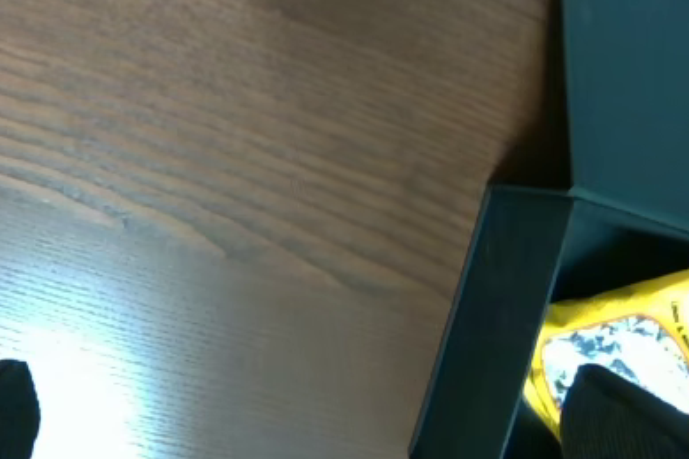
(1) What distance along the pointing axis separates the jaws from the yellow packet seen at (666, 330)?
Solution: ~181 mm
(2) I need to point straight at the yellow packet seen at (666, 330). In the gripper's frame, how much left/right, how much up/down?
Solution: right by 209 mm, down by 139 mm
